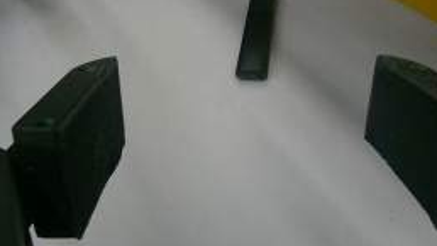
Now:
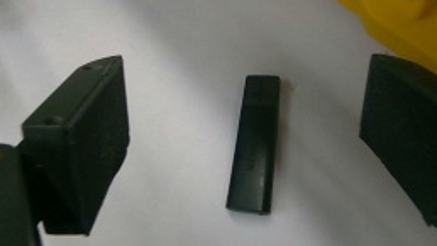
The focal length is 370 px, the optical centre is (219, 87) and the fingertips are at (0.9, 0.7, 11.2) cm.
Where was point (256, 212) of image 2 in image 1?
[256, 76]
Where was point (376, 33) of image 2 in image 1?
out of view
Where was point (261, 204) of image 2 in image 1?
[260, 67]
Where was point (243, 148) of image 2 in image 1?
[247, 36]
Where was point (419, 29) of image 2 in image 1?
out of view
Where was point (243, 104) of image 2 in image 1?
[248, 12]
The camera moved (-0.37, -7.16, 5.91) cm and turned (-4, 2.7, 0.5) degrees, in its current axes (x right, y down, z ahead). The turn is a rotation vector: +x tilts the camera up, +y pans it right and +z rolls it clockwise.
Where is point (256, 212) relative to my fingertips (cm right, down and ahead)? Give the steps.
Same point in image 1: (256, 76)
Lens distortion: small
Without the rotation = (256, 76) rotated by (4, -2.7, -0.5) degrees = (238, 50)
Disparity in y = 50 − 212 = -162 px
Pixels from centre = 50 − 87 = -37 px
Depth = (focal length × move down − pixels from centre × move ahead) / disparity = (370 × (-7.16) − (-37) × 5.91) / (-162) = (-2649.2 − (-218.67)) / (-162) = -2430.53 / (-162) = 15.0 cm
Right of the camera = (x − centre x) × depth / focal length = (256 − 219) × 15.0 / 370 = 1.5 cm
Down from the camera = (y − centre y) × depth / focal length = (212 − 87) × 15.0 / 370 = 5.1 cm
Offset = (right, down, depth) − fingertips = (1.5, 5.1, 15.0) − (0.9, 0.7, 11.2) = (0.6, 4.4, 3.8) cm
Between the fingers? no
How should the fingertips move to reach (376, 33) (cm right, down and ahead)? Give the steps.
Same point in image 1: out of view, so can't triangulate
Depth ≈ 15.5 cm
Right of the camera = (x − centre x) × depth / focal length = (376 − 219) × 15.5 / 370 = 6.6 cm
Down from the camera = (y − centre y) × depth / focal length = (33 − 87) × 15.5 / 370 = -2.3 cm
Offset = (right, down, depth) − fingertips = (6.6, -2.3, 15.5) − (0.9, 0.7, 11.2) = (5.7, -3.0, 4.3) cm
Between the fingers? no
